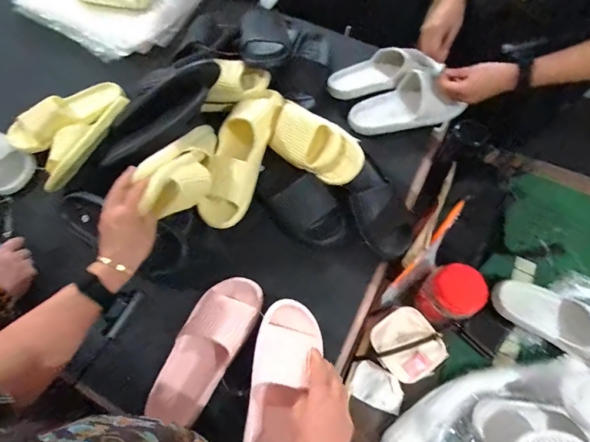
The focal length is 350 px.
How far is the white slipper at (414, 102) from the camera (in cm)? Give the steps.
Opposite edges: (348, 125), (467, 104)
Physical span across the view ≈ 27.1 cm
Span in the image = √((467 - 348)² + (125 - 104)²) = 121 px
Depth = focal length × physical span / span in the image = 350 × 27.1 / 121 = 78.4 cm
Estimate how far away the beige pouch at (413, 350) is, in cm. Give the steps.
Opposite edges: (384, 317), (431, 374)
Physical span across the view ≈ 13.4 cm
Span in the image = √((431 - 384)² + (374 - 317)²) = 74 px
Depth = focal length × physical span / span in the image = 350 × 13.4 / 74 = 63.4 cm
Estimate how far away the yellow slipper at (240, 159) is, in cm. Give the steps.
Opposite edges: (266, 91), (219, 229)
Physical span across the view ≈ 28.5 cm
Span in the image = √((266 - 219)² + (229 - 91)²) = 146 px
Depth = focal length × physical span / span in the image = 350 × 28.5 / 146 = 68.3 cm
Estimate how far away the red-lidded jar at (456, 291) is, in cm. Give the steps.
Opposite edges: (478, 270), (428, 320)
Physical span across the view ≈ 13.1 cm
Span in the image = √((478 - 428)² + (320 - 270)²) = 71 px
Depth = focal length × physical span / span in the image = 350 × 13.1 / 71 = 64.6 cm
